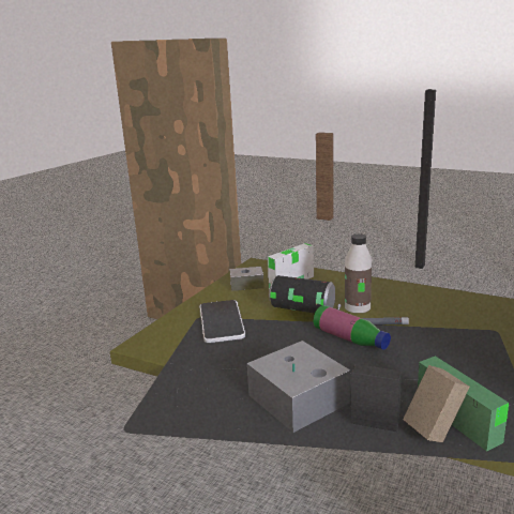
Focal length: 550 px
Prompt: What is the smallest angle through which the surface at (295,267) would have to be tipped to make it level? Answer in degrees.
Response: 90

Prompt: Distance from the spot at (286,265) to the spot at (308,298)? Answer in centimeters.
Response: 15.4

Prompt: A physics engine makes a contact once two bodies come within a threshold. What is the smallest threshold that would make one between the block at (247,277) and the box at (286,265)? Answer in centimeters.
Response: 1.3

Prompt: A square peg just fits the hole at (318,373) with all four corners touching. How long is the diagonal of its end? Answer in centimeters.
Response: 2.4

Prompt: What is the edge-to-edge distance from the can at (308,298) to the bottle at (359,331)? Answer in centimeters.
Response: 1.5

